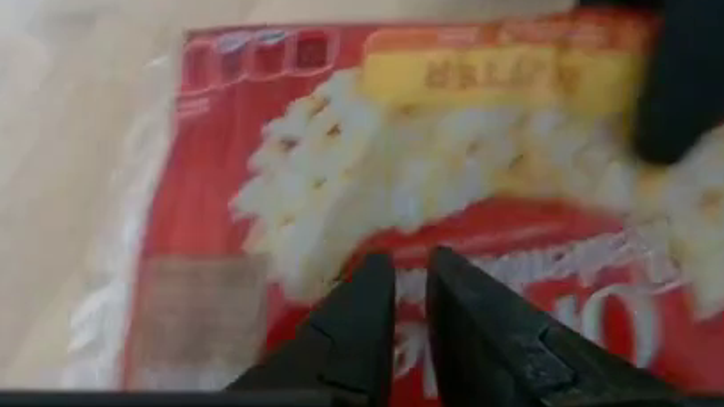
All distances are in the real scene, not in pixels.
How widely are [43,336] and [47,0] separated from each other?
0.397 feet

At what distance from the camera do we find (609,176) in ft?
0.401

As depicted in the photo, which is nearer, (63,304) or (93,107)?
(63,304)

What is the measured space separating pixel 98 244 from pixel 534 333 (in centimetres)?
10.7

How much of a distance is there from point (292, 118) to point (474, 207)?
1.83 inches

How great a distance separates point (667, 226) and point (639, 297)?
0.060ft

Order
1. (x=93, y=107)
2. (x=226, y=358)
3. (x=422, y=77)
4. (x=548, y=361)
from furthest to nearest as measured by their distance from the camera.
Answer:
1. (x=93, y=107)
2. (x=422, y=77)
3. (x=226, y=358)
4. (x=548, y=361)

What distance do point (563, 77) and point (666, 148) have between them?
0.086ft

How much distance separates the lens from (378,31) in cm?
13.9

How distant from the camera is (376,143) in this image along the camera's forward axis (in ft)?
0.420

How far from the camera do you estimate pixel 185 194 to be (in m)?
0.129

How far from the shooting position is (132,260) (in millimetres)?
125

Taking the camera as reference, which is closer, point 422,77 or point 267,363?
point 267,363

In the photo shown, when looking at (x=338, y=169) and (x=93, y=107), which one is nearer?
(x=338, y=169)

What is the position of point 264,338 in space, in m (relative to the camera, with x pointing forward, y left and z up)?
(0.112, 0.019, -0.026)

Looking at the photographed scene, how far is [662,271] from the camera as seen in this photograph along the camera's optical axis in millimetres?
112

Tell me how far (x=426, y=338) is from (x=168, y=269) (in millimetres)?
55

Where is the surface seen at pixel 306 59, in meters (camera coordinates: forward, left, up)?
(0.139, 0.013, 0.035)

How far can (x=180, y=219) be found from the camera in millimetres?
127

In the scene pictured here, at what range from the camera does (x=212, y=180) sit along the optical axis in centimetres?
13.0

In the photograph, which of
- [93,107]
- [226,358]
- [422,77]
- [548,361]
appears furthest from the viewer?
[93,107]

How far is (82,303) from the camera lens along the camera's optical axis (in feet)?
0.422

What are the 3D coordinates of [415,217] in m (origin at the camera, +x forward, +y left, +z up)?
(0.121, -0.011, -0.003)
